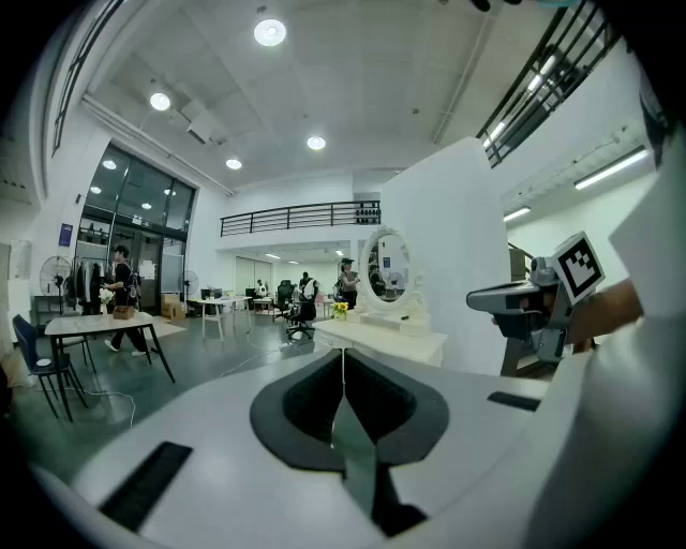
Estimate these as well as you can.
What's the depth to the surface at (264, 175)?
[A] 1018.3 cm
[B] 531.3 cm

B

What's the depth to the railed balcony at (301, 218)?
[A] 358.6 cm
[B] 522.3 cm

B

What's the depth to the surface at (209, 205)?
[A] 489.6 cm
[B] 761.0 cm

A

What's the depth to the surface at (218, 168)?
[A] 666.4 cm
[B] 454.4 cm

B

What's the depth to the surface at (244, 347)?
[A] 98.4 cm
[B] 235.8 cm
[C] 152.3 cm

B

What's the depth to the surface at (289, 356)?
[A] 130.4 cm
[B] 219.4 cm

B

